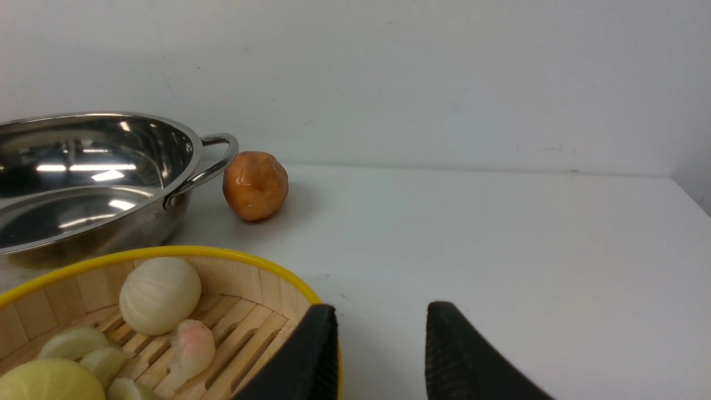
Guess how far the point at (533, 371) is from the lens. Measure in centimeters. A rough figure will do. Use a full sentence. From the lens, the point at (533, 371) is about 32cm away.
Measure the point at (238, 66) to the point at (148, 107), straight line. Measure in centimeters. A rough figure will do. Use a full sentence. In the real scene, the point at (238, 66) and the point at (148, 107) are separated by 12cm, point to point.
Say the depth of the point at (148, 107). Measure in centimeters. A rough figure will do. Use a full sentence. From the viewpoint of this photo, the point at (148, 107) is 57cm away.
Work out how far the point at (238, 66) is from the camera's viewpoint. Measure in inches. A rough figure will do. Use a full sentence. The camera sees the point at (238, 66) at a depth of 21in.
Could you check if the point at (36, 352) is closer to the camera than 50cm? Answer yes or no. Yes
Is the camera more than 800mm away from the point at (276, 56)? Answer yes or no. No
